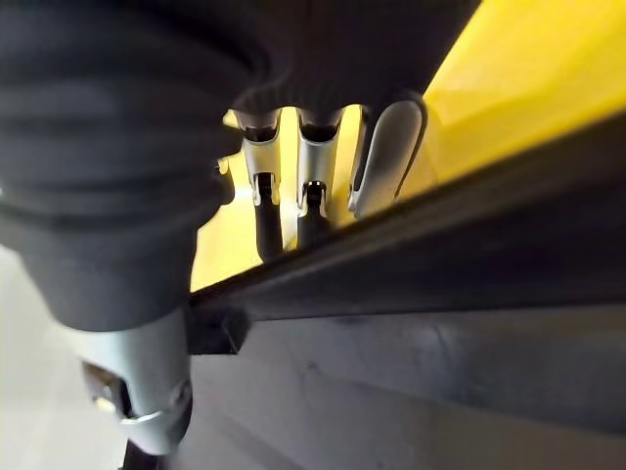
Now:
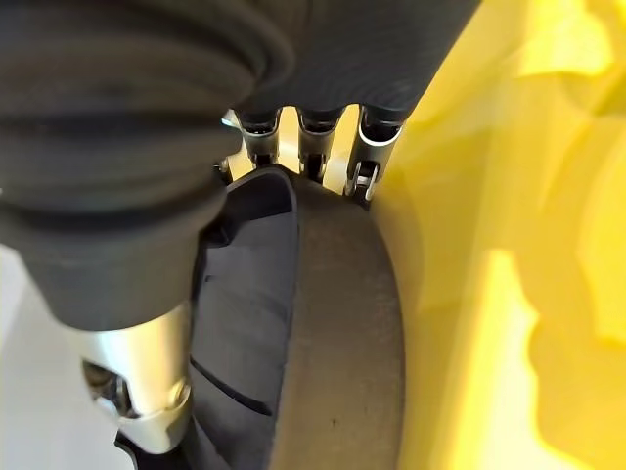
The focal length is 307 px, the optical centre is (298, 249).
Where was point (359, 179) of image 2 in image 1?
moved
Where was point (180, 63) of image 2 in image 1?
on the gripper
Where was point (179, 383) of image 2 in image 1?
on the gripper
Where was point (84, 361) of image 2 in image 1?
on the gripper
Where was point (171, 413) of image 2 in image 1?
on the gripper
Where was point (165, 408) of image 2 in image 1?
on the gripper
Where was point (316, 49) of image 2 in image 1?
on the gripper
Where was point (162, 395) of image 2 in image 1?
on the gripper
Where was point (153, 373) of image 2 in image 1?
on the gripper
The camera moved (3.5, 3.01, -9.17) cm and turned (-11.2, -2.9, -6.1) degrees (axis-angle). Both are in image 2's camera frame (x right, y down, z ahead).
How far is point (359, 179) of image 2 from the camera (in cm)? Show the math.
Match in image 1: it moved, so can't triangulate
Depth: about 13.3 cm
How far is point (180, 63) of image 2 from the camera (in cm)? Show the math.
Match in image 1: it moves with the camera, so can't triangulate
Depth: about 4.6 cm
